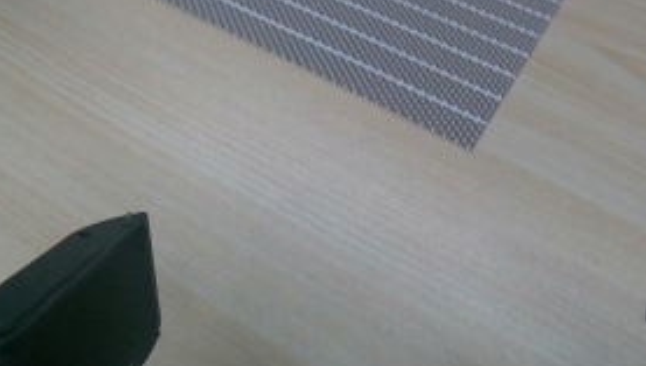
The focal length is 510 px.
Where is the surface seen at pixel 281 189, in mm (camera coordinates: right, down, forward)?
(-11, 2, 141)

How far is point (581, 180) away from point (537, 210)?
0.02 meters

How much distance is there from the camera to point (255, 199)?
5.49 inches

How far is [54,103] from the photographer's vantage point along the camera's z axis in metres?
0.16

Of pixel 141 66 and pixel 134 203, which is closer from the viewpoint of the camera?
pixel 134 203

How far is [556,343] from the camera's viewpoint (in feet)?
0.39

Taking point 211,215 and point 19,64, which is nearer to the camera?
point 211,215

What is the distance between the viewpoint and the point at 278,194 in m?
0.14

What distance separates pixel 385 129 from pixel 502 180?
38 mm

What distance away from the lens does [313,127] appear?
15.4 cm

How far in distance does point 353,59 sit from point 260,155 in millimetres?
49

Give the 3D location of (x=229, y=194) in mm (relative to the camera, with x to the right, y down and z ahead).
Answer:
(-25, 3, 140)

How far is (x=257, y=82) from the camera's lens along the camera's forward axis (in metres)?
0.16

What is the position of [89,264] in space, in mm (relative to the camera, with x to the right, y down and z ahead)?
(-31, 11, 70)

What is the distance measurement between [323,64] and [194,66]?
4.1 cm

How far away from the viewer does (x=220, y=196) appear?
0.457 ft

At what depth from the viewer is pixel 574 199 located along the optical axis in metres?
0.14

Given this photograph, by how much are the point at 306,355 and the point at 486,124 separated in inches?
3.52

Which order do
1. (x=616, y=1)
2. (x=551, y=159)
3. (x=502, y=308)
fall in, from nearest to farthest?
(x=502, y=308), (x=551, y=159), (x=616, y=1)

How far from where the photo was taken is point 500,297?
0.12 meters

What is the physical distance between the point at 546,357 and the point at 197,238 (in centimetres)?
9.1

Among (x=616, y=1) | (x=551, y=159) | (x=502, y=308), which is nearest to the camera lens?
(x=502, y=308)

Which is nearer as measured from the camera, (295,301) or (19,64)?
(295,301)
